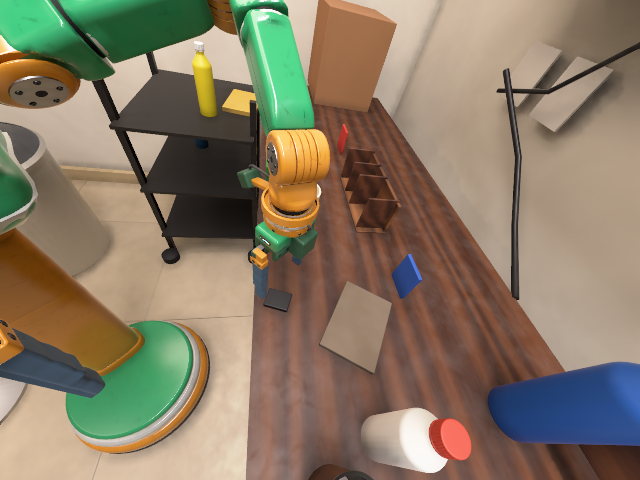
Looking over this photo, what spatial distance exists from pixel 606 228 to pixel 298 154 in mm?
776

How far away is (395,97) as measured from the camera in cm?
141.5

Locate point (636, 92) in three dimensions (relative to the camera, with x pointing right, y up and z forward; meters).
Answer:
(0.692, 0.323, 0.516)

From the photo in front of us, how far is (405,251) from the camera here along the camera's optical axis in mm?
587

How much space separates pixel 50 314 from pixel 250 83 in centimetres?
126.8

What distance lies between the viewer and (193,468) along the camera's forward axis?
0.816 meters

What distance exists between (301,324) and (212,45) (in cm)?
137.1

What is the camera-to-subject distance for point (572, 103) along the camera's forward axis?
0.587 m

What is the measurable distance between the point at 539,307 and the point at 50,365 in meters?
0.974

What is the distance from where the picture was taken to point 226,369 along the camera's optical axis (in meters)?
1.019

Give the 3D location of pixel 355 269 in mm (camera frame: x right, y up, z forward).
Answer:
(78, -65, 521)

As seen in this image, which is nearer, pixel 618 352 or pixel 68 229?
pixel 618 352

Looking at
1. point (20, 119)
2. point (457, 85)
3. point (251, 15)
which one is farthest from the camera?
point (20, 119)

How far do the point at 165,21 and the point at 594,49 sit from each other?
0.939 meters

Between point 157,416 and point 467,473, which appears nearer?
point 467,473

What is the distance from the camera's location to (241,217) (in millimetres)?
1327

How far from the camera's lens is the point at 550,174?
2.189ft

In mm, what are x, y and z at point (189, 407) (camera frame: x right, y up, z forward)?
(-465, -597, 840)

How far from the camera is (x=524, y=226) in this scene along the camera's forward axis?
28.76 inches

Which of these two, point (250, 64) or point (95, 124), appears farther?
point (95, 124)

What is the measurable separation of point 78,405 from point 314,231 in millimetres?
976

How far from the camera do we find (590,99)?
23.18 inches

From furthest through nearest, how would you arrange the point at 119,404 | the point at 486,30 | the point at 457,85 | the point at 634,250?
the point at 457,85, the point at 486,30, the point at 119,404, the point at 634,250
